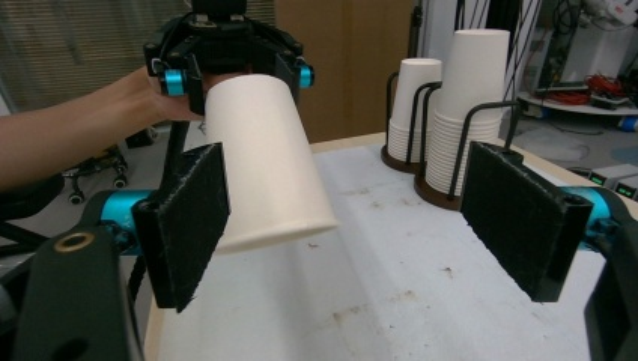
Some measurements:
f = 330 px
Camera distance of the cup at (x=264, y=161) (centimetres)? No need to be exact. It's roughly 15 cm from the lens.
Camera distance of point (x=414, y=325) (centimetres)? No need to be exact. It's roughly 26 cm from the lens.
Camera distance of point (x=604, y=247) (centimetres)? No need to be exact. It's roughly 7 cm from the lens.
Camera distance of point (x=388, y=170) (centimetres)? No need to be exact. It's roughly 49 cm from the lens.
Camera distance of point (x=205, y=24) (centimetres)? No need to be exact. It's roughly 25 cm from the lens.
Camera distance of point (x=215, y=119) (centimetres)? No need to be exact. It's roughly 17 cm from the lens.
